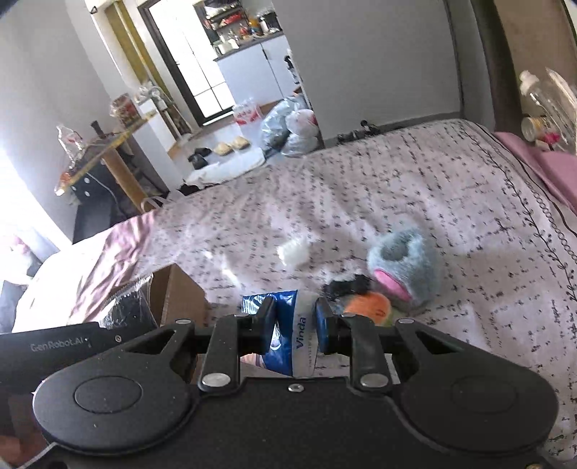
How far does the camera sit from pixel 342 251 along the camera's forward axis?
37.9 cm

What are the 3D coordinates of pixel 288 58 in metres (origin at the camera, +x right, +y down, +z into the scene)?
(-0.052, -1.142, 1.438)

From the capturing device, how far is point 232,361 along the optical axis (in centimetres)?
6.5

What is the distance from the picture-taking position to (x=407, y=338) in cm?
7.6

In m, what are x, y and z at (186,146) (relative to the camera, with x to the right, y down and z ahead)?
(-1.203, -1.009, 2.670)

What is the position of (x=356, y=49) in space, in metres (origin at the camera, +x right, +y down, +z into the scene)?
(0.312, -0.975, 1.120)

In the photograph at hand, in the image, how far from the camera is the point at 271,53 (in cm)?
205.7

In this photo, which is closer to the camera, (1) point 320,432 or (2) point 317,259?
(1) point 320,432

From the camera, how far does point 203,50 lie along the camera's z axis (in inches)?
93.27

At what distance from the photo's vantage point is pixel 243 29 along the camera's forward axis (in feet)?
6.910

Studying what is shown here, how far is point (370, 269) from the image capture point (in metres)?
0.295

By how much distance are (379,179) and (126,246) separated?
2.244 feet

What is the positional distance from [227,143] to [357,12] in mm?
1573

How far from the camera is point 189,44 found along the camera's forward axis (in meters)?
2.297

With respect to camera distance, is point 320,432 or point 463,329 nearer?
point 320,432

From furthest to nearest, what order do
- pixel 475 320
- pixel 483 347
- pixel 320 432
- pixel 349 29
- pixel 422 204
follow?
1. pixel 349 29
2. pixel 422 204
3. pixel 475 320
4. pixel 483 347
5. pixel 320 432

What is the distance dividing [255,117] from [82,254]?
6.687 feet

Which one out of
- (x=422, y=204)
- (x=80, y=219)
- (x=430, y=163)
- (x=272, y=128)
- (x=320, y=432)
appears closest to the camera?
(x=320, y=432)

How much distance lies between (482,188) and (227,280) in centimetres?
43.9

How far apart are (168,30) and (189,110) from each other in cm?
109.9

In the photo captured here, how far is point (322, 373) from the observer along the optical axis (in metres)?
0.265

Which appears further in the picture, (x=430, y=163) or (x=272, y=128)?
(x=272, y=128)

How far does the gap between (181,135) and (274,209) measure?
2974 millimetres
